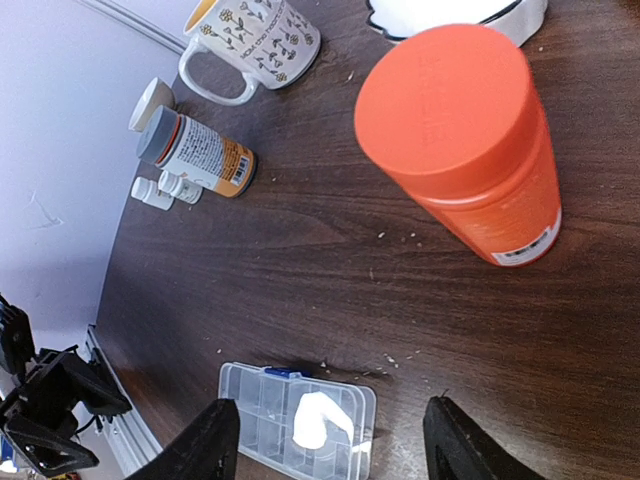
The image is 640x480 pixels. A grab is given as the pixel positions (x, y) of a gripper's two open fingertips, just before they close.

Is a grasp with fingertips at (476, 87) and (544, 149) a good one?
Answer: No

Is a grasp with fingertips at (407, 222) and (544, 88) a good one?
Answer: Yes

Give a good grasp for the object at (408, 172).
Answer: [[381, 200], [560, 91]]

